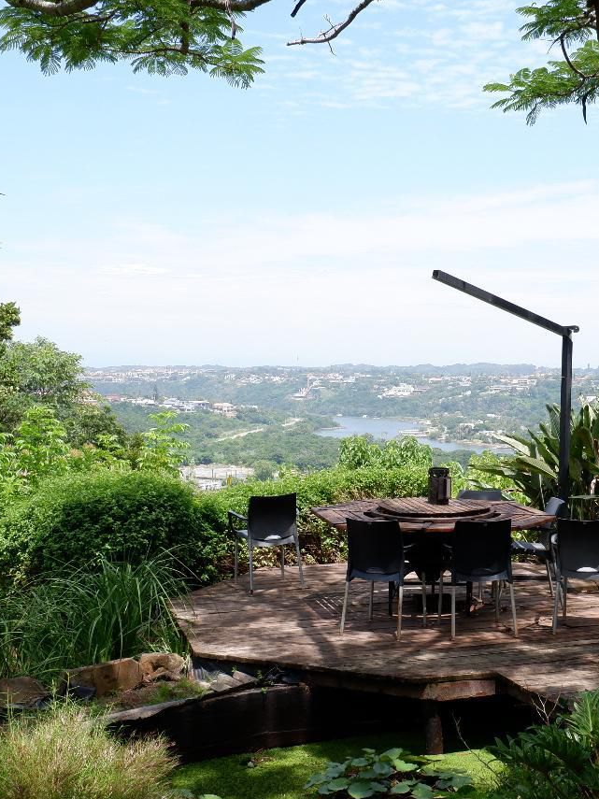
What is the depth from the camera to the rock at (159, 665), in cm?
589.1
